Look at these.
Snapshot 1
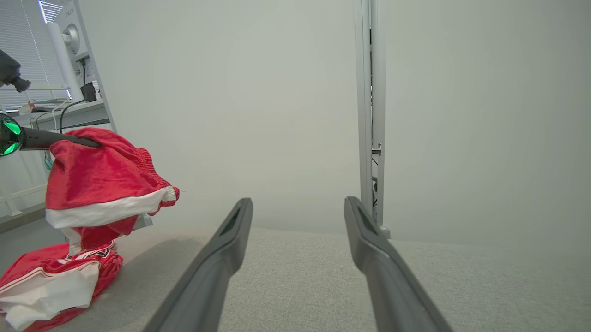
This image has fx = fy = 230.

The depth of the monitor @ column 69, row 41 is 100.0 centimetres.
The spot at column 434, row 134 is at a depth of 58.2 centimetres.
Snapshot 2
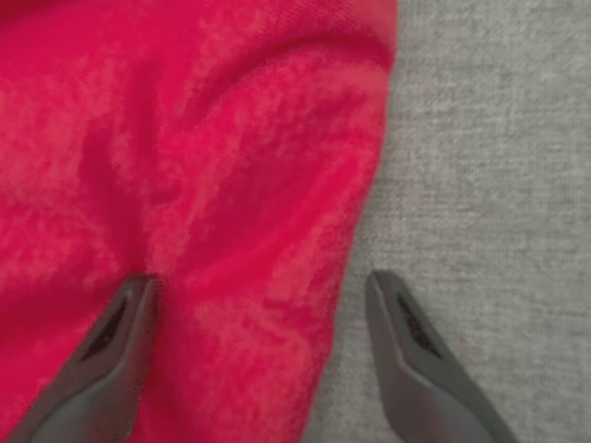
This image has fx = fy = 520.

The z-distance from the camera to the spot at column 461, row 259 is 9.3 centimetres.
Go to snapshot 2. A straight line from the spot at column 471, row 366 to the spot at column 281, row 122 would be 5.4 centimetres long.
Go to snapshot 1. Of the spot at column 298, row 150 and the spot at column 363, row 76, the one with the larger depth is the spot at column 298, row 150.
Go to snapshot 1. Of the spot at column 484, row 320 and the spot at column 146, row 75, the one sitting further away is the spot at column 146, row 75.
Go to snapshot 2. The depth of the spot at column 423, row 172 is 9.7 centimetres.
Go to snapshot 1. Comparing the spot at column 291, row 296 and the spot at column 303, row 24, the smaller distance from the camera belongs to the spot at column 291, row 296.
